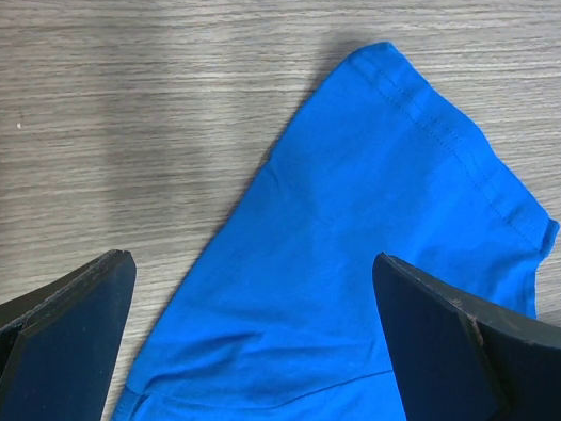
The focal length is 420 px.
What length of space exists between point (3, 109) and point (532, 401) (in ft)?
0.636

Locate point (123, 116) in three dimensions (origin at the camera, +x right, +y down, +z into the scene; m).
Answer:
(-0.068, -0.041, 0.178)

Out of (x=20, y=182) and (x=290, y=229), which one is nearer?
(x=20, y=182)

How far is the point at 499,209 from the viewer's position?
0.794ft

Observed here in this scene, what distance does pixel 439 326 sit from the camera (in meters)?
0.097

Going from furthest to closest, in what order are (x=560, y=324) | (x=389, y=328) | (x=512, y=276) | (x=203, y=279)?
(x=560, y=324)
(x=512, y=276)
(x=203, y=279)
(x=389, y=328)

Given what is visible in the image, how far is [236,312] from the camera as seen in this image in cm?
20.7

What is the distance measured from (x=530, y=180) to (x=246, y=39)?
0.180m

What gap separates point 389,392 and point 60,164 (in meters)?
0.213

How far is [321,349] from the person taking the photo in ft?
0.739

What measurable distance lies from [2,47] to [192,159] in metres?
0.087

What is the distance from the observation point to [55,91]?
6.62 inches

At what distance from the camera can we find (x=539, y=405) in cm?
6.4

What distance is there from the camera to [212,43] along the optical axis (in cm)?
18.3

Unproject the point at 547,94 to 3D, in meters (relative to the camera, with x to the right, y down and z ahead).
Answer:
(0.149, -0.065, 0.238)

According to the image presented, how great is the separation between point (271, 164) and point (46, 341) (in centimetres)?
13.3

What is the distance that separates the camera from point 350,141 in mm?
208

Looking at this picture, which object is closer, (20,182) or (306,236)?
(20,182)

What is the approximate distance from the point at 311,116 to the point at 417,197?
7.3cm

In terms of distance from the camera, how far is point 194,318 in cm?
20.2

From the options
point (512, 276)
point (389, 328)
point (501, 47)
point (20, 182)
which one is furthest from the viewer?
point (512, 276)

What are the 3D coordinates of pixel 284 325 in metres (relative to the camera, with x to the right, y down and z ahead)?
(0.002, 0.059, 0.216)

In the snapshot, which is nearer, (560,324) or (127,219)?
(127,219)
